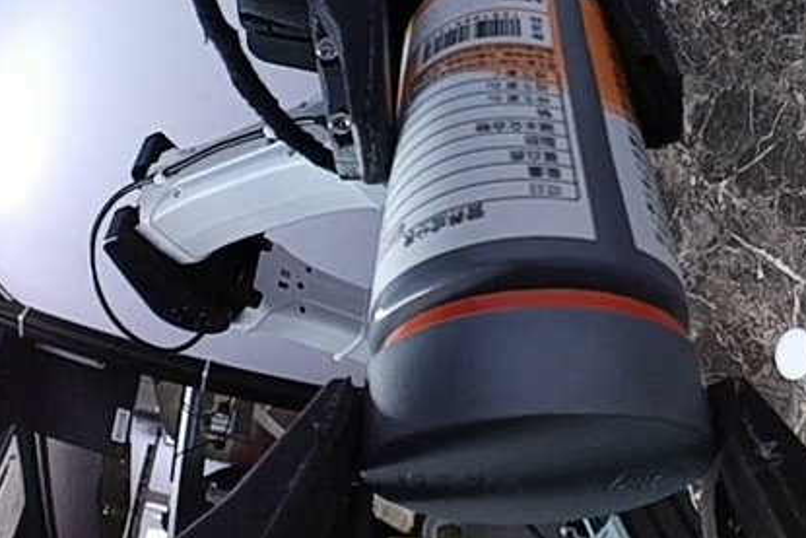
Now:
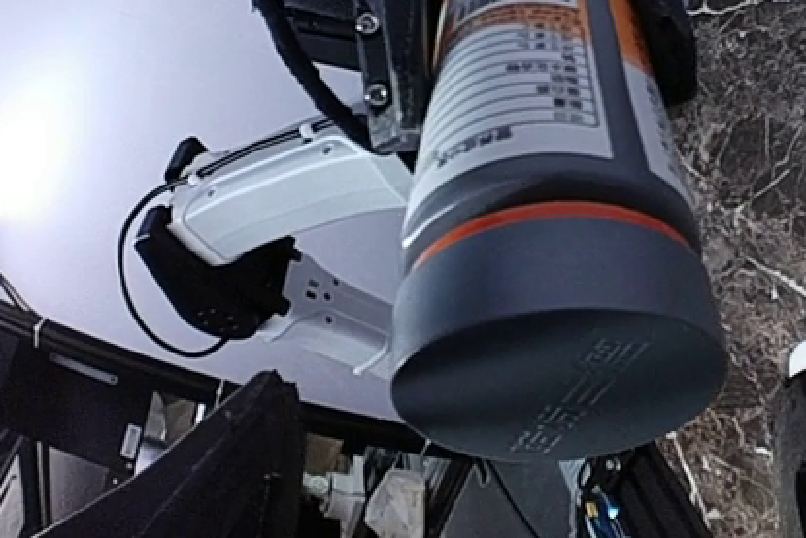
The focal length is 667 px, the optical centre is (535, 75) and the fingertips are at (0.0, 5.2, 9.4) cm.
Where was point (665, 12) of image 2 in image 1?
[647, 48]
